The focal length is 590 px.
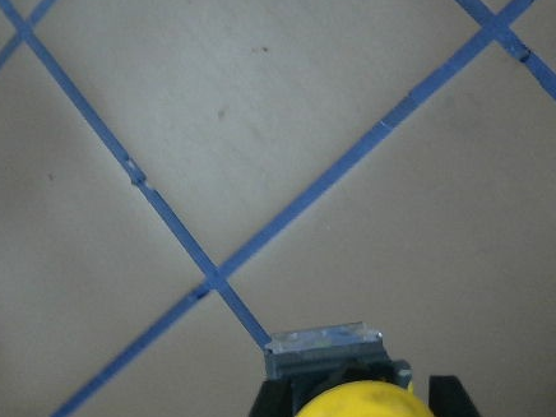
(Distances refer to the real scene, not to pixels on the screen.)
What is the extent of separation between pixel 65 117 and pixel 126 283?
0.437ft

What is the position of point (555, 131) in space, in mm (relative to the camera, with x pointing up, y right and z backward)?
(44, 158, -329)

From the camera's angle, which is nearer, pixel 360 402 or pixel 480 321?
pixel 360 402

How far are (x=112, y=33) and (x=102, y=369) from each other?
0.810 feet

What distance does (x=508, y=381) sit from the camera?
1.130 ft

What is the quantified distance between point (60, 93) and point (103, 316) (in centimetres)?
17.1

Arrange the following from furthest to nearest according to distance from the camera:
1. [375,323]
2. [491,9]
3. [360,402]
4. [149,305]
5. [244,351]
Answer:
[149,305], [244,351], [375,323], [491,9], [360,402]

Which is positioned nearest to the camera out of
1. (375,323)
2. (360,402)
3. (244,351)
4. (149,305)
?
(360,402)

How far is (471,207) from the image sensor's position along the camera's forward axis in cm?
34.8

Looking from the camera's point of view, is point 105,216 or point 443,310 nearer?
point 443,310

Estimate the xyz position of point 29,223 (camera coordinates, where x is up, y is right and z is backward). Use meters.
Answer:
(-0.012, -0.191, -0.472)

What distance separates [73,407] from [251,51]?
29.8 centimetres

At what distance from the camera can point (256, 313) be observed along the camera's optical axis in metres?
0.403

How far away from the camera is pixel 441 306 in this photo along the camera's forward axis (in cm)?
35.7

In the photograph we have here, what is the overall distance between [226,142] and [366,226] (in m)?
0.112

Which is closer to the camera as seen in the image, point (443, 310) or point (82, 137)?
point (443, 310)

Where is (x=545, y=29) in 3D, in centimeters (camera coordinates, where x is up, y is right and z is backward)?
(10.2, 15.2, -32.8)

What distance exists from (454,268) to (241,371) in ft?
0.529

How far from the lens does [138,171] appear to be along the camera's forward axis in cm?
43.3

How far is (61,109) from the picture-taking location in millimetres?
456

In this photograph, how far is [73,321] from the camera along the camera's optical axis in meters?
0.460

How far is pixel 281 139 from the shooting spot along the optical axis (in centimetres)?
39.1

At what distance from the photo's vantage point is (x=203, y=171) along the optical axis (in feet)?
1.356
